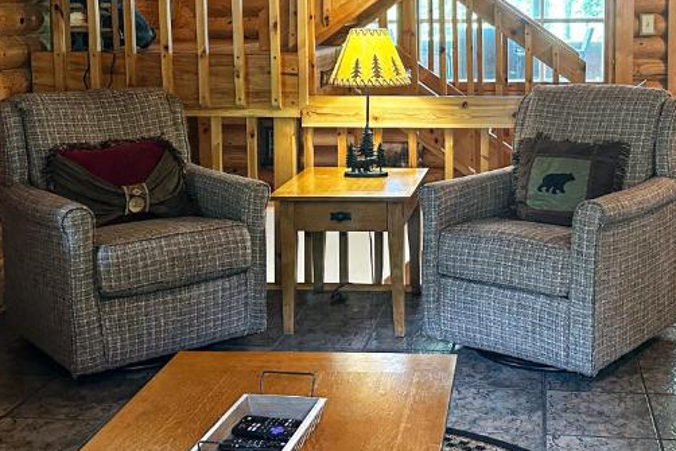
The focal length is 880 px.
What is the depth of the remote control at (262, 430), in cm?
175.2
